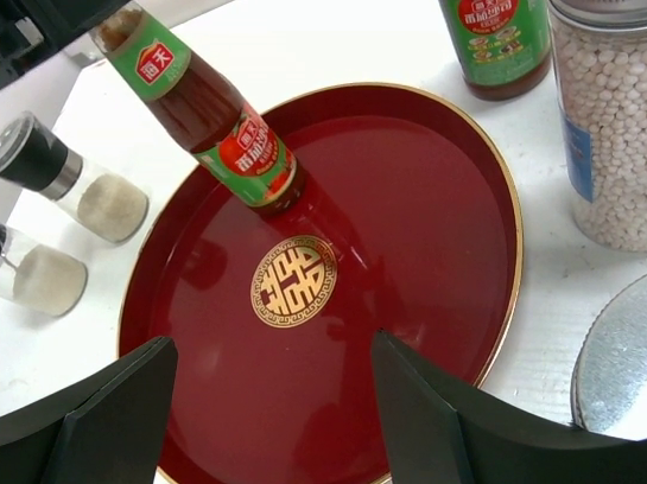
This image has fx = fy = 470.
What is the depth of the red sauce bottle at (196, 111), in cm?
28.8
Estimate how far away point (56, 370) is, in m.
0.447
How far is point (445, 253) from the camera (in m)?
0.274
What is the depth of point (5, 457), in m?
0.062
